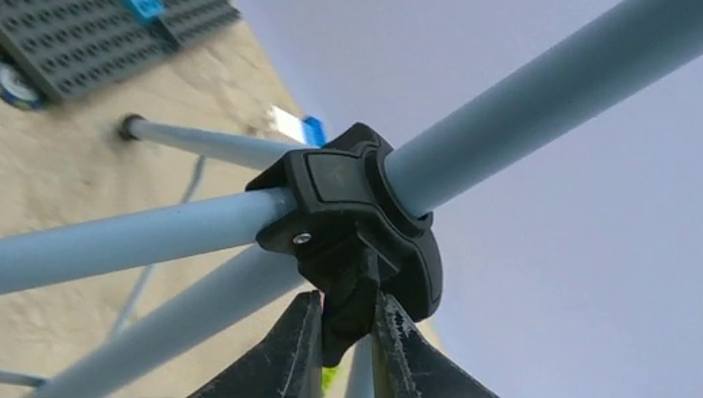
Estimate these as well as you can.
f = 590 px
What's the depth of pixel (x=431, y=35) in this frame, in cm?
63.5 cm, roughly.

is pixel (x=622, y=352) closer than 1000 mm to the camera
Yes

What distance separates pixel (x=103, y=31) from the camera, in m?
Close to 0.447 m.

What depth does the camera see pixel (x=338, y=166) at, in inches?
About 6.3 in from the camera.

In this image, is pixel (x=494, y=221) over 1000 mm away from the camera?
No

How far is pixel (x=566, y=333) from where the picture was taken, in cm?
The depth is 64.0 cm.

